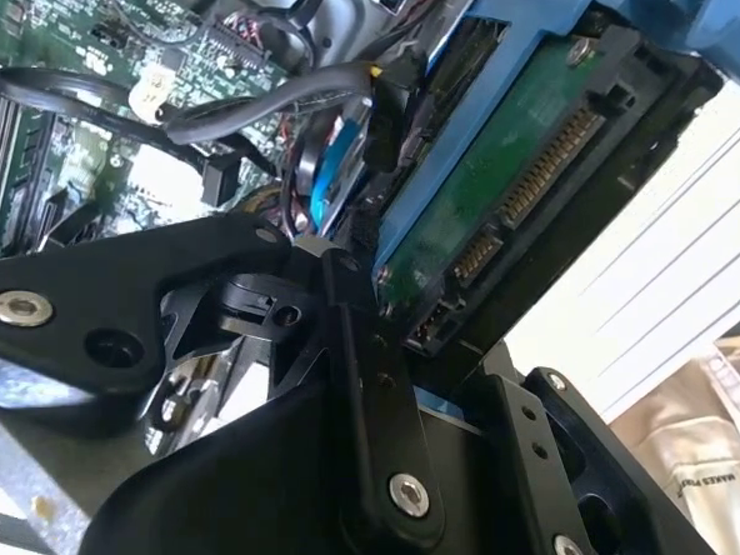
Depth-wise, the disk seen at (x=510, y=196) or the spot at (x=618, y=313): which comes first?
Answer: disk seen at (x=510, y=196)
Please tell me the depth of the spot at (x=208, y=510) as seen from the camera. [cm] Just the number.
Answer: 5.7
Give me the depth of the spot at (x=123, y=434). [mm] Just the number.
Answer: 66
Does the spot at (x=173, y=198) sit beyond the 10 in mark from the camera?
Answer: Yep.
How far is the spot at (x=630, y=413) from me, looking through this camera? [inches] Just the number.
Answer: 25.4
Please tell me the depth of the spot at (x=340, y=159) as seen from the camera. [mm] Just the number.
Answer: 228
